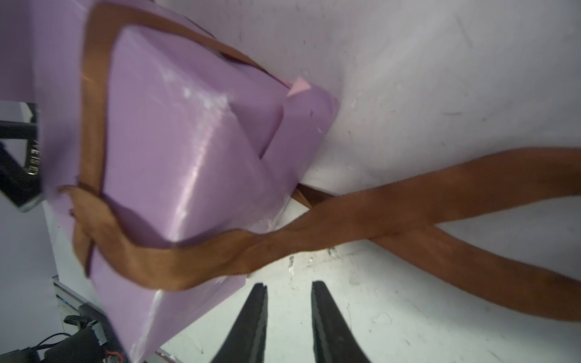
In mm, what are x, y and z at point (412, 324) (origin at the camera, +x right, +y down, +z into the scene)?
(67, 73, 108)

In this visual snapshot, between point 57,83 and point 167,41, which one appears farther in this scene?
point 57,83

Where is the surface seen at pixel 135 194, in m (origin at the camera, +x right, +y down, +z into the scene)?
(-0.057, 0.006, 0.077)

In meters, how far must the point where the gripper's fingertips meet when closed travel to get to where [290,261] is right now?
0.05

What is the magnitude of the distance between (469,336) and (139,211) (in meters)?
0.15

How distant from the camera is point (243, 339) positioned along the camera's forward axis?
63 millimetres

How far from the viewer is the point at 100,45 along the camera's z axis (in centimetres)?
7.0

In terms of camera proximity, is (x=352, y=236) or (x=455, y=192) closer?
(x=455, y=192)

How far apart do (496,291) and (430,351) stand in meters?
0.04

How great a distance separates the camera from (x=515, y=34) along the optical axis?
77 millimetres

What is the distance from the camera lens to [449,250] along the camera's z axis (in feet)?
0.31

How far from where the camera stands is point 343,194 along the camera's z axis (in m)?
0.11

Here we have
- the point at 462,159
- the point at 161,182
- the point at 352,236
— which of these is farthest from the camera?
the point at 352,236

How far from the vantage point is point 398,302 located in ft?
0.36

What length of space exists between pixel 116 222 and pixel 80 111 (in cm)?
4.4

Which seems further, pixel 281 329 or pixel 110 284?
pixel 281 329

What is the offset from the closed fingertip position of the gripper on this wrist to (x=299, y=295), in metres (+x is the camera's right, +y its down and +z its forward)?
(0.008, 0.026, 0.046)

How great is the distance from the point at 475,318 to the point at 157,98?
0.16m

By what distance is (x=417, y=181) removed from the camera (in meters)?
0.10

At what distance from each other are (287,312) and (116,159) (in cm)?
13.8

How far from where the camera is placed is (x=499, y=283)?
87mm

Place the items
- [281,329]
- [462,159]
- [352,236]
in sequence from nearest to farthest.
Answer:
[462,159]
[352,236]
[281,329]

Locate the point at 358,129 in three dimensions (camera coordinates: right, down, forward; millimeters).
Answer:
(38, -24, 109)

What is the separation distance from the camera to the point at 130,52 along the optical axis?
0.217ft

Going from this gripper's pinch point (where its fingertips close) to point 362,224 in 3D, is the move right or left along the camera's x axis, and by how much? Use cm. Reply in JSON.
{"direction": "right", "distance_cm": 3.9}

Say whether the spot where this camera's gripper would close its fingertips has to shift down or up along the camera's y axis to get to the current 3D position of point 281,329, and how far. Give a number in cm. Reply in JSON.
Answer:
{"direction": "down", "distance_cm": 5.7}

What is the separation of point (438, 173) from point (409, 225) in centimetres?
2.6
